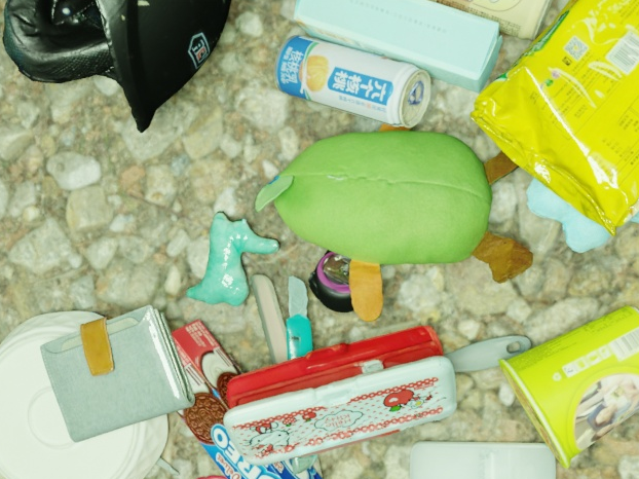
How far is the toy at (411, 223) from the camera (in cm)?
83.5
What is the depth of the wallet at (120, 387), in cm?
88.7
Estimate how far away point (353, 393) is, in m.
0.77
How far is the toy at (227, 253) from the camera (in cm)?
90.8
